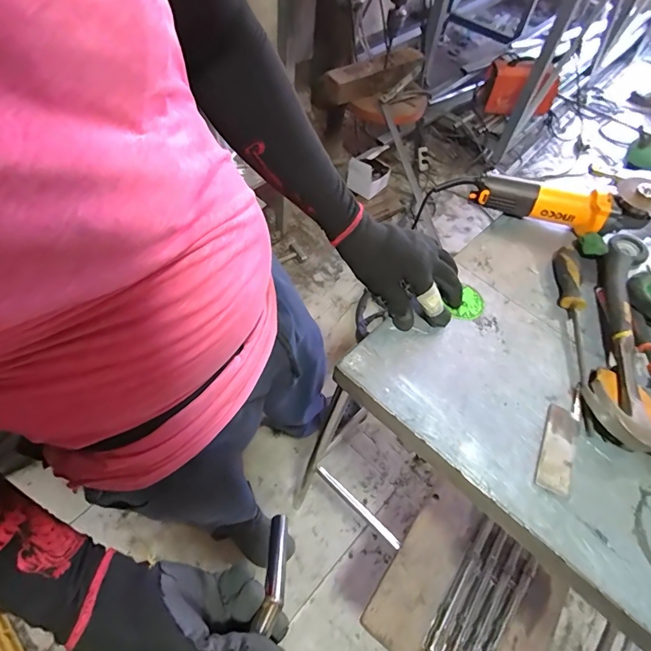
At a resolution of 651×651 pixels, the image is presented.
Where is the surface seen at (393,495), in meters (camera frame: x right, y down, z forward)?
(0.210, 0.529, 1.301)

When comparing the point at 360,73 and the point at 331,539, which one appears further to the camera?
the point at 360,73

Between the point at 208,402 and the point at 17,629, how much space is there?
1.136 m

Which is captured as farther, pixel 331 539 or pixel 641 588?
pixel 331 539

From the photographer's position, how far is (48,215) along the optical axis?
0.642ft

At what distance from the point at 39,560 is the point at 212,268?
0.254 metres

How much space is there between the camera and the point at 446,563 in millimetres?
789

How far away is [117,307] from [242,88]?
255 mm

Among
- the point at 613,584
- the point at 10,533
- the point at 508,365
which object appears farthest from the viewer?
the point at 508,365

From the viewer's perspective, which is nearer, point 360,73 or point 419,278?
point 419,278

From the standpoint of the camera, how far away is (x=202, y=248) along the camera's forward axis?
30.2 centimetres

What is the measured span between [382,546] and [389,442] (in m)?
0.309

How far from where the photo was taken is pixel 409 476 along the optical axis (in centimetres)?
133.1

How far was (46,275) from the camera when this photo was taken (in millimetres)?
208

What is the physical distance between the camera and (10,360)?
25.7cm

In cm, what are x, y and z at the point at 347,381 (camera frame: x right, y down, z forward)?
(2.8, 7.0, 52.5)

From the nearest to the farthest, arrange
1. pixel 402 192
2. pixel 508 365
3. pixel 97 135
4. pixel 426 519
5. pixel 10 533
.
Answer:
pixel 97 135 → pixel 10 533 → pixel 508 365 → pixel 426 519 → pixel 402 192

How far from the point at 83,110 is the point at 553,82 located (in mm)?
2655

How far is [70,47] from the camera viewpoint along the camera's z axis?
0.601 ft

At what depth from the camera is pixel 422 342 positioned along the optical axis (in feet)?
1.837

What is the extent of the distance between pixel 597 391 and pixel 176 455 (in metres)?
0.469

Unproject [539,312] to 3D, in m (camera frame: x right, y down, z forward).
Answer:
(0.310, -0.019, 0.609)

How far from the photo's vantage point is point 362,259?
546 millimetres
